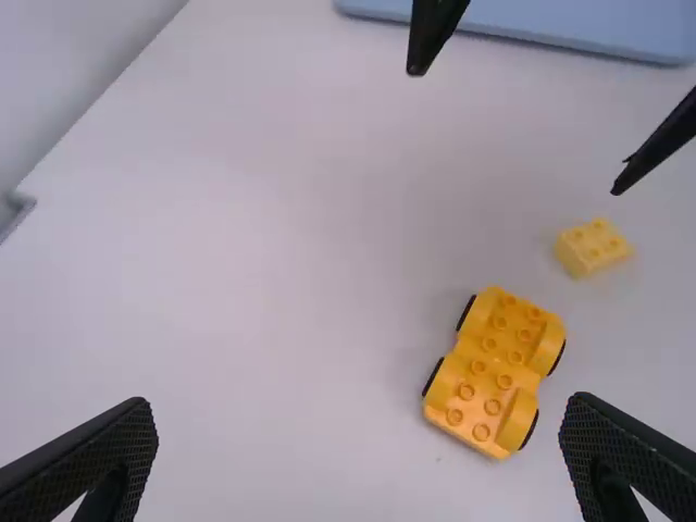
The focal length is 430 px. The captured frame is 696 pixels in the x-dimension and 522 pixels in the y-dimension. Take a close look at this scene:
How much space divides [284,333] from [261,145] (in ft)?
0.594

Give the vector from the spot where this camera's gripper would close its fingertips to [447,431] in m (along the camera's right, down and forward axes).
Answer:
(0.050, 0.060, 0.145)

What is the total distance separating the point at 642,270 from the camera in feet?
0.978

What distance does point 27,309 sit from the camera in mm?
308

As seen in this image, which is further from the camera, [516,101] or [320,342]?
[516,101]

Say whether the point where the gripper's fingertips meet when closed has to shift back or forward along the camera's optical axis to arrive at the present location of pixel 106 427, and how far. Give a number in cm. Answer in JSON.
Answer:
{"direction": "back", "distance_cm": 1.8}

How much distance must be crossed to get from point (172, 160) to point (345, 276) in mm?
197

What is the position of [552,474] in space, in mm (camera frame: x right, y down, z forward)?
(111, 119, 238)

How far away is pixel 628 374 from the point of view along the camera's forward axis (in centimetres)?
26.4

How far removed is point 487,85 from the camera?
1.318ft

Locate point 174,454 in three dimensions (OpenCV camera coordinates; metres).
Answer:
(-0.110, 0.114, 0.254)

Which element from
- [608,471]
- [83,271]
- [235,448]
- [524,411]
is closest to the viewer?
[608,471]

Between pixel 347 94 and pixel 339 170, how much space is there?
9.7 centimetres

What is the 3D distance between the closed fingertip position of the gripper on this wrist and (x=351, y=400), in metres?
0.177

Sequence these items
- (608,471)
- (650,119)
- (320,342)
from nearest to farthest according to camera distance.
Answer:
(608,471)
(320,342)
(650,119)

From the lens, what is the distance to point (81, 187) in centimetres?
36.5

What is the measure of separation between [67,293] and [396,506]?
27.5 cm

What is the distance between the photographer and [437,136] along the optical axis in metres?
0.372

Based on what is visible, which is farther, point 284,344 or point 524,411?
point 284,344

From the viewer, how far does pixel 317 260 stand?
316 millimetres

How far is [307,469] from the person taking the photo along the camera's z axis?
0.246 m

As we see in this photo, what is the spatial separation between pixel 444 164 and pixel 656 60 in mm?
244

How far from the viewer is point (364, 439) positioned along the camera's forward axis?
252mm

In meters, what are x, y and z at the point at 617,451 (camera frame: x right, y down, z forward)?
(0.047, 0.033, 0.075)

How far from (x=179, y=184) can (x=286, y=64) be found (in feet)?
0.570

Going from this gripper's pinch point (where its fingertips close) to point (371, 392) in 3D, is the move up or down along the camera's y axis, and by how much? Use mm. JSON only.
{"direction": "down", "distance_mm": 45}

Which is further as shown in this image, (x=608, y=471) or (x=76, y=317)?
(x=76, y=317)
